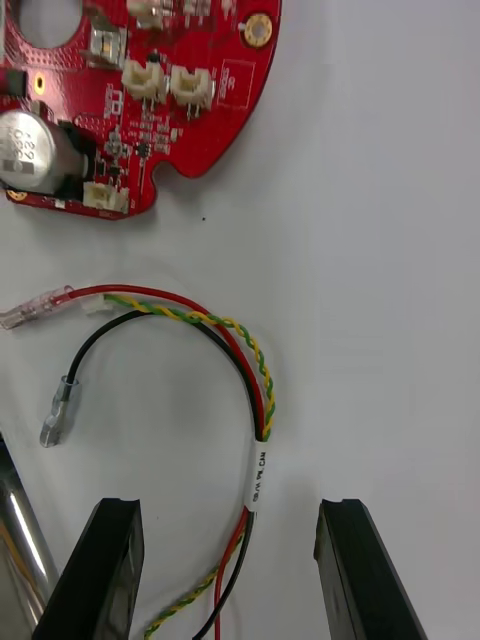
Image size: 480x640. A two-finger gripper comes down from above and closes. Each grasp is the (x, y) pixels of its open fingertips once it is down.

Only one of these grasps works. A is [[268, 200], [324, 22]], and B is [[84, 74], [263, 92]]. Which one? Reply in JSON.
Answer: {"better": "B", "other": "misses"}

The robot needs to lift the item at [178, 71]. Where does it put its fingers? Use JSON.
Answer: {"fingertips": [[166, 154], [177, 14]]}

